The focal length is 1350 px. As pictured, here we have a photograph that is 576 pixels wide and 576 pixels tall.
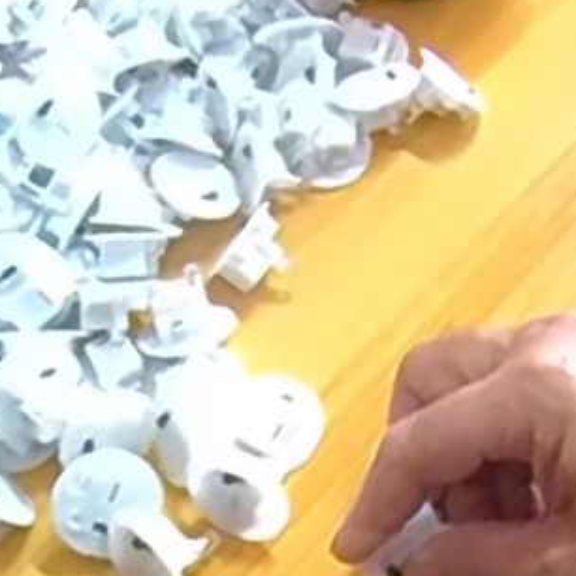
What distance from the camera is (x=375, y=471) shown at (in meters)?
0.39

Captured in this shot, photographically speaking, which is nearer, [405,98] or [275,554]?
[275,554]

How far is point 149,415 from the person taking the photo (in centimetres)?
44.0

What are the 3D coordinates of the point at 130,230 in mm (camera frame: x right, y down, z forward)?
(-55, -20, 477)

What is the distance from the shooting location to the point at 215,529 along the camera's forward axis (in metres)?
0.43

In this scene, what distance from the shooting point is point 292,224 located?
495mm

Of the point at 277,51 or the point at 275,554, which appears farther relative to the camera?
the point at 277,51

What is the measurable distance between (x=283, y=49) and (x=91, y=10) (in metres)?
0.07

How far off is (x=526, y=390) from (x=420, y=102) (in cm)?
16.8

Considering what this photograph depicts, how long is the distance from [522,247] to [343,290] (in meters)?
0.07

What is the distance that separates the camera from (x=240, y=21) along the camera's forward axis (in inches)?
20.29

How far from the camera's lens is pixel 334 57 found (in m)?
0.52

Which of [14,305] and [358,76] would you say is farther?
[358,76]

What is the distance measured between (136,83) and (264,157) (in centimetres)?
5.9

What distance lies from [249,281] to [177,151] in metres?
0.06

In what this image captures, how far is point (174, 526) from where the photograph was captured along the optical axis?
42.6cm

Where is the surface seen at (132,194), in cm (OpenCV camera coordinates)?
(-5.5, -3.3, 48.2)

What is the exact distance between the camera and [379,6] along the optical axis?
0.53m

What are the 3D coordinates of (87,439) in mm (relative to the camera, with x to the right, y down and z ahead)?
(-62, 47, 434)

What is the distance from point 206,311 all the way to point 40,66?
0.11 meters

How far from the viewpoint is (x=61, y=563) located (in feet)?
1.43
